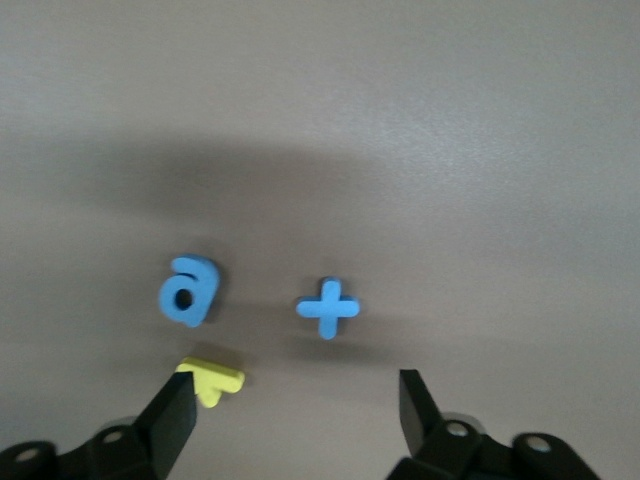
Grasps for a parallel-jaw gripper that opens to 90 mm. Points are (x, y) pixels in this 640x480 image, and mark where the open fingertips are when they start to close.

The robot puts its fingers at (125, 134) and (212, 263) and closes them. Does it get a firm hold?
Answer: No

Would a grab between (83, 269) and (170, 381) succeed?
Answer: No

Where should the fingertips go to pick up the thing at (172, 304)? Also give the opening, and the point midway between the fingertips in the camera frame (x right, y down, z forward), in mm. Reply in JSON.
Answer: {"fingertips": [[148, 268], [234, 307]], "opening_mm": 46, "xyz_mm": [-64, 23, 190]}

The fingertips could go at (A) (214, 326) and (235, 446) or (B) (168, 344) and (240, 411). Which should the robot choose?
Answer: B

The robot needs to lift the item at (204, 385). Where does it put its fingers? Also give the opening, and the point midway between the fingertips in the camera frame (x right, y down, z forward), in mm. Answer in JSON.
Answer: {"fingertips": [[167, 358], [259, 385]], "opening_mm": 49, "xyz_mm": [-56, 68, 199]}

